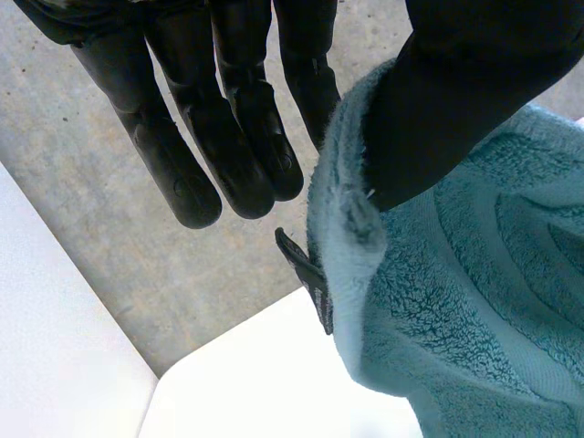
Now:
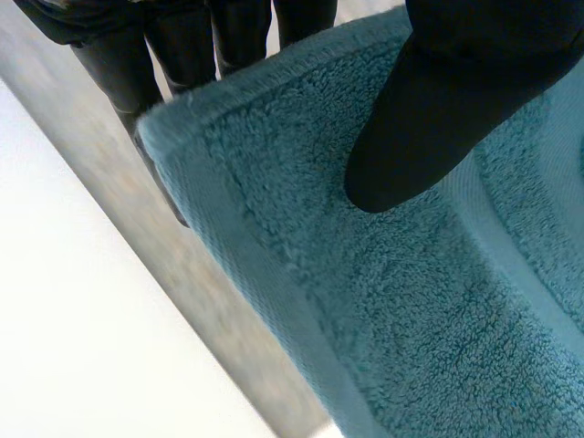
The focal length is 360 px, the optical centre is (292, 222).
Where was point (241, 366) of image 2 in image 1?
[107, 278]
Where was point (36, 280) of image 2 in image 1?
out of view
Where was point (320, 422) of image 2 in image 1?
[192, 345]
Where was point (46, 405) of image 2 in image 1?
out of view
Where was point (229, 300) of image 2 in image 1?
[99, 203]
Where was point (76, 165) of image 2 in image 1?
out of view
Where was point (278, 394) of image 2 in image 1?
[148, 312]
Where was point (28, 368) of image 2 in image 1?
out of view
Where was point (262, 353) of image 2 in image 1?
[133, 266]
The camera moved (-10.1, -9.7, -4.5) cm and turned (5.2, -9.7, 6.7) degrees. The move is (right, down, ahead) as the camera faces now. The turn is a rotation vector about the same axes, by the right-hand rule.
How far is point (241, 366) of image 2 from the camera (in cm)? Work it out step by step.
In image 1: (107, 278)
Lens distortion: small
Without the rotation = (107, 278) rotated by (-5.2, 9.7, -6.7) degrees = (185, 324)
Parallax in x = 185 - 241 = -56 px
Pixels from centre = 185 - 292 = -107 px
Depth = (focal length * move right - pixels from centre * move ahead) / parallax = (360 * (-10.1) - (-107) * (-4.5)) / (-56) = (-3636 - 481.5) / (-56) = -4117.5 / (-56) = 73.5 cm
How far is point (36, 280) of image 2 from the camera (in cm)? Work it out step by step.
In image 1: out of view, so can't triangulate
Depth by eye: about 65.7 cm
